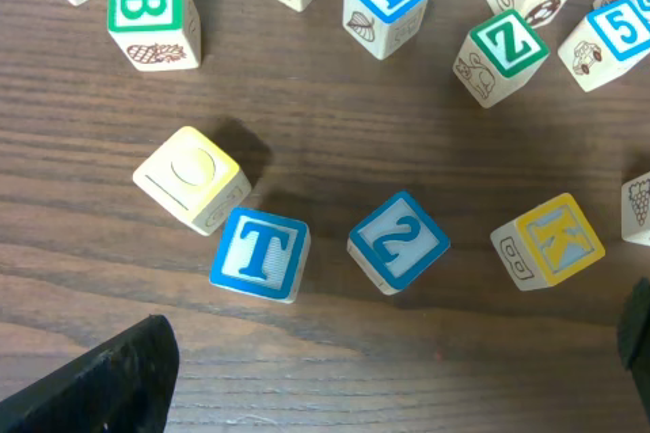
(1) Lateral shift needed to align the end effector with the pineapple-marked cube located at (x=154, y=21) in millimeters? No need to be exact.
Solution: 100 millimeters left
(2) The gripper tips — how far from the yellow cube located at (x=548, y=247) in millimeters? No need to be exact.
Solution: 105 millimeters
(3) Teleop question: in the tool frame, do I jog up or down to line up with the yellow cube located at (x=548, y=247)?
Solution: down
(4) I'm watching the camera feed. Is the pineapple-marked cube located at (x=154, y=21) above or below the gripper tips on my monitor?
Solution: above
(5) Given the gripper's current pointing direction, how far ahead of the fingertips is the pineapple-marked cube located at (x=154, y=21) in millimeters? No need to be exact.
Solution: 124 millimeters
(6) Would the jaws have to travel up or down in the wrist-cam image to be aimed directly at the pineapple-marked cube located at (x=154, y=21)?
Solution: up
